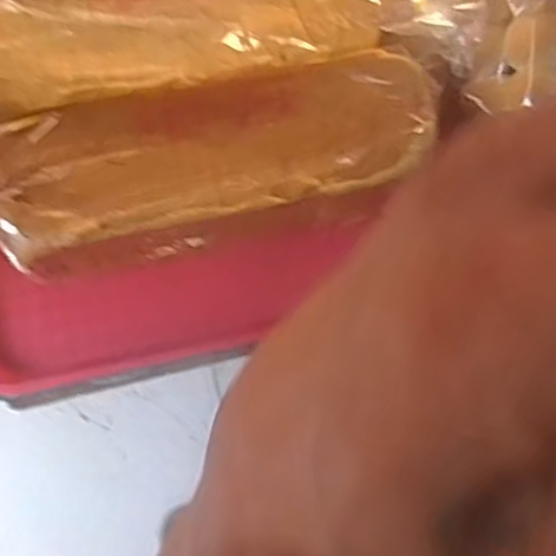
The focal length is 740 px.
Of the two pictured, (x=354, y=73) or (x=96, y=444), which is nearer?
(x=354, y=73)

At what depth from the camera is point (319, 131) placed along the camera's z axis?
547 mm

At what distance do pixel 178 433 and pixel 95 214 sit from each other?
2.854 ft

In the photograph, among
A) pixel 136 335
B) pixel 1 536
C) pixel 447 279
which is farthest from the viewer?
pixel 1 536

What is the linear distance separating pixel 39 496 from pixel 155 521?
0.210 meters

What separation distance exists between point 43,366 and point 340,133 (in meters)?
0.303

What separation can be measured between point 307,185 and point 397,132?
0.080 metres

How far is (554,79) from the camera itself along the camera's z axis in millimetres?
553

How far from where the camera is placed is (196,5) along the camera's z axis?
0.554m

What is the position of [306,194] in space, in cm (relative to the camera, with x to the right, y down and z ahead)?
(2.1, -6.2, 54.2)

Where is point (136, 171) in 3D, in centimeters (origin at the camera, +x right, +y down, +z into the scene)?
(-10.3, -7.7, 52.6)

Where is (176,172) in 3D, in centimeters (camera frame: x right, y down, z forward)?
(-7.4, -7.6, 52.7)

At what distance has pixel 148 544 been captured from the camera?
1.308m

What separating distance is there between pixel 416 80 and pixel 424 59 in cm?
1.9

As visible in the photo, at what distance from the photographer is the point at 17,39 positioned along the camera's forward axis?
1.737 feet

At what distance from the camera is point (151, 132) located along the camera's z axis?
20.99 inches

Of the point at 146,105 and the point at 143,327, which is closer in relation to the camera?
the point at 146,105

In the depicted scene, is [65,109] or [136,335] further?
[136,335]

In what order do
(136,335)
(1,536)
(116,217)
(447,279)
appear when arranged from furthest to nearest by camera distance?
(1,536) → (136,335) → (116,217) → (447,279)

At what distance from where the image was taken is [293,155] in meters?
0.541

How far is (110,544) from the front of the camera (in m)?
1.310

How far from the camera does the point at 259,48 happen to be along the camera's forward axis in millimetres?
550

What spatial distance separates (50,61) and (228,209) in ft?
0.567
